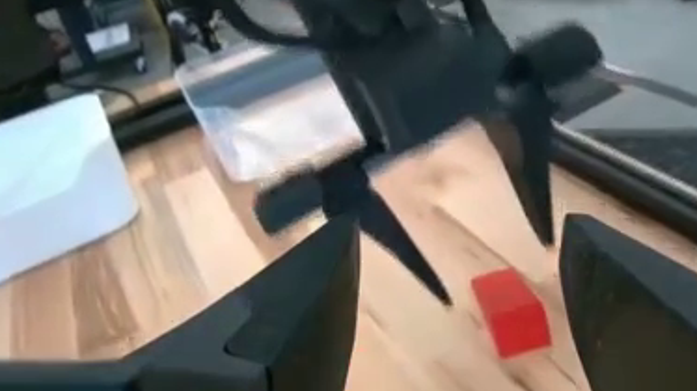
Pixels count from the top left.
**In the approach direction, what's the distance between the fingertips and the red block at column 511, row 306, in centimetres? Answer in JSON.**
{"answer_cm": 18.6}

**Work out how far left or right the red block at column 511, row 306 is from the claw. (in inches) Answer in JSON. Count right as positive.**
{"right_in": 1.9}

